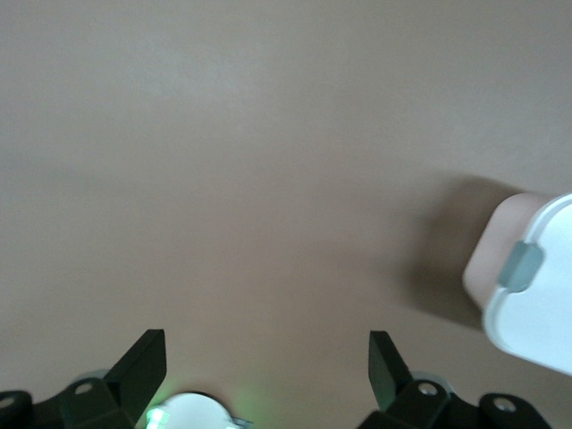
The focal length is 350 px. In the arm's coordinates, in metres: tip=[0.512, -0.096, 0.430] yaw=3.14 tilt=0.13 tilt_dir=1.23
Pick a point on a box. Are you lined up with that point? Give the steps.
Box: pixel (536, 286)
Going straight down, the gripper lands at: (293, 201)
Error right in the picture ≈ 0.318 m
Error up in the picture ≈ -0.090 m
Picture right, in the arm's axes = (cos(yaw), sin(yaw)) = (cos(3.14), sin(3.14)) = (-1.000, 0.002)
Picture up, in the arm's axes = (-sin(yaw), cos(yaw)) = (-0.002, -1.000)
Move = error right * picture right + error up * picture up = 0.318 * (-1.000, 0.002) + (-0.090) * (-0.002, -1.000) = (-0.318, 0.091) m
Goal = tip + move = (0.512, -0.096) + (-0.318, 0.091) = (0.194, -0.005) m
Distance to move = sqrt((-0.318)^2 + 0.091^2) = 0.331 m
Lined up (within 0.02 m)? 0.331 >= 0.02, so no
